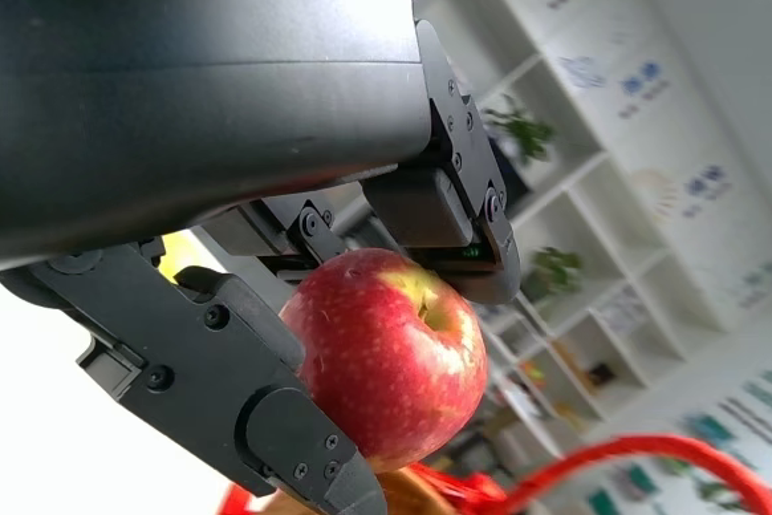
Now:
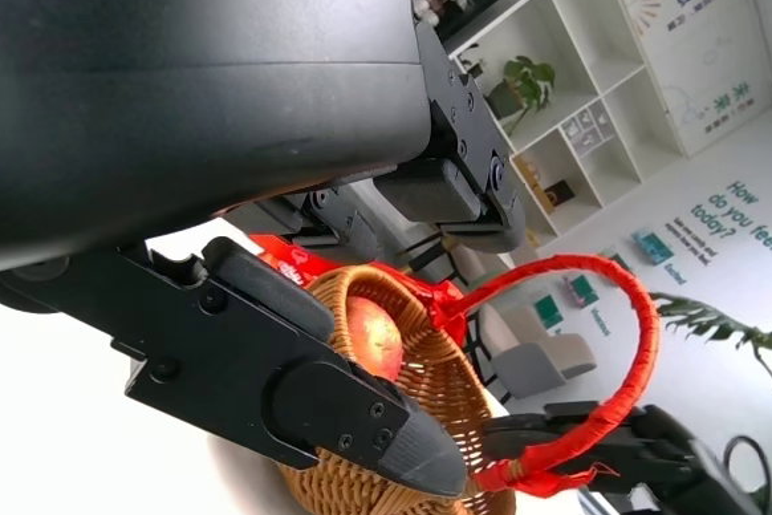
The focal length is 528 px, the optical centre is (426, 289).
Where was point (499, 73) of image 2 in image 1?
[528, 262]
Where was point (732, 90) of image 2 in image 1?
[760, 268]
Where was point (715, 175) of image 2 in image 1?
[763, 351]
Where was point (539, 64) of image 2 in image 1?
[566, 253]
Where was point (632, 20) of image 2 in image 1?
[649, 211]
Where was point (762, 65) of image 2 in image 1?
out of view
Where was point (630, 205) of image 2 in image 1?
[677, 385]
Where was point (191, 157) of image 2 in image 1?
on the gripper
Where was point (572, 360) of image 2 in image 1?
out of view
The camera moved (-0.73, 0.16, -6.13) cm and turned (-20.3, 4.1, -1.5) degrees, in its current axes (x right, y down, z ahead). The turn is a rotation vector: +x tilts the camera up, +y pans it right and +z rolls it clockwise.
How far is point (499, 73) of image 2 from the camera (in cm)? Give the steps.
Match in image 1: (528, 262)
Lens distortion: small
With the camera's turn undone = (528, 262) rotated by (20.3, -4.1, 1.5) degrees = (499, 66)
Parallax in y = 66 − 73 = -7 px, too small to triangulate
Depth by eye ≈ 374.2 cm
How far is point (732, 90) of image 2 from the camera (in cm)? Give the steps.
Match in image 1: (760, 268)
Lens distortion: small
With the camera's turn undone = (760, 268) rotated by (20.3, -4.1, 1.5) degrees = (735, 84)
Parallax in y = 84 − 90 = -6 px, too small to triangulate
Depth by eye ≈ 360.5 cm
